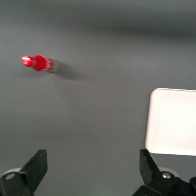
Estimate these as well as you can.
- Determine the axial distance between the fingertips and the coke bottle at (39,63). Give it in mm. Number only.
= 297
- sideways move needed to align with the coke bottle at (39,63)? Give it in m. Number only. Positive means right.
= -0.166
